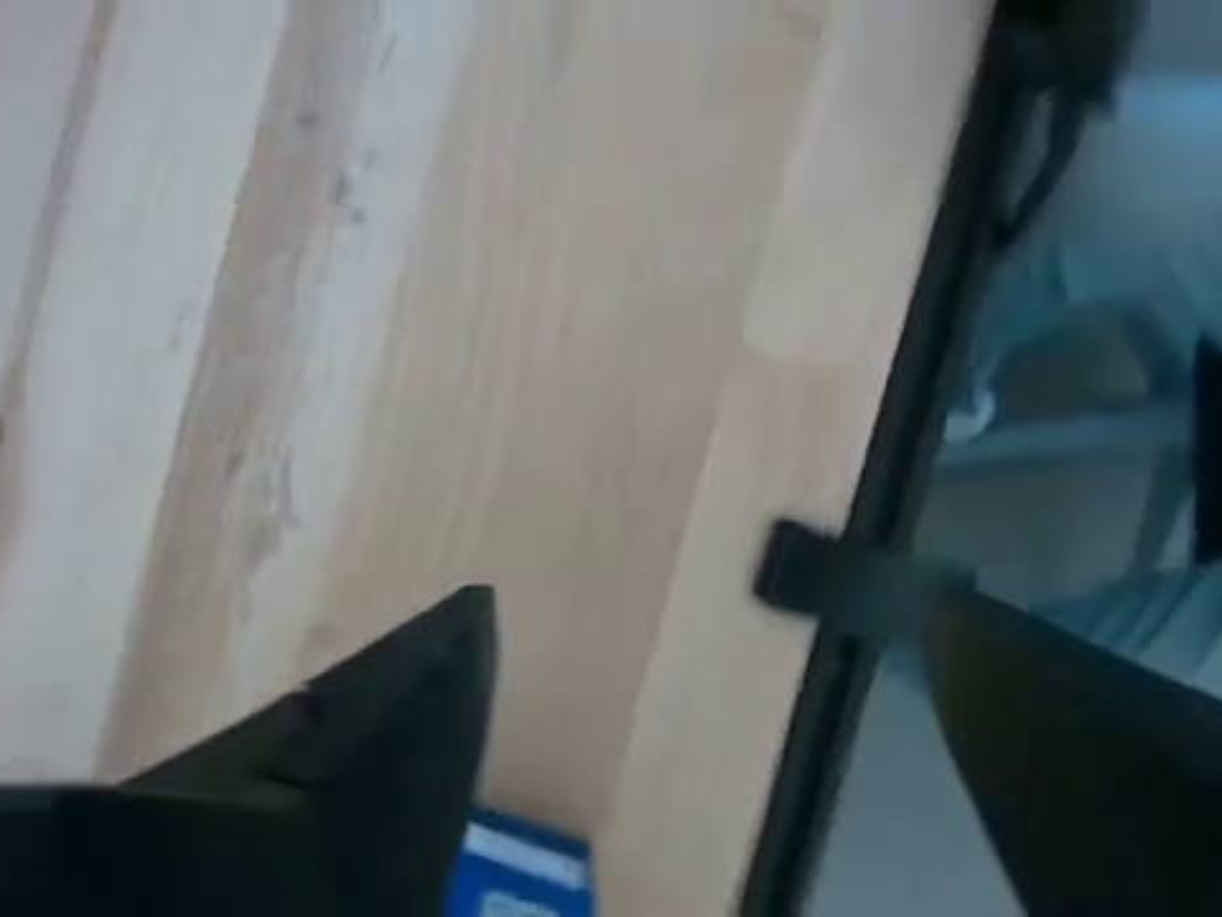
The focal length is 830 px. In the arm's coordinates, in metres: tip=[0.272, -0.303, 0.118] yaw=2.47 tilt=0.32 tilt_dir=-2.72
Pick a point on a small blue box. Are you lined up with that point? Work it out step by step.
Small blue box: at (523, 877)
Going straight down, the gripper lands at: (601, 505)
Gap right in the image ≈ -0.024 m
Gap up in the image ≈ -0.089 m
Image right, in the arm's axes = (cos(yaw), sin(yaw)) = (cos(2.47), sin(2.47)) = (-0.783, 0.622)
Image up, in the arm's axes = (-sin(yaw), cos(yaw)) = (-0.622, -0.783)
Move = gap right * image right + gap up * image up = -0.024 * (-0.783, 0.622) + (-0.089) * (-0.622, -0.783) = (0.074, 0.055) m
Target = tip + move = (0.272, -0.303) + (0.074, 0.055) = (0.346, -0.248) m
Length of the move = sqrt(0.074^2 + 0.055^2) = 0.092 m
Lined up (within 0.02 m)? 0.092 >= 0.02, so no
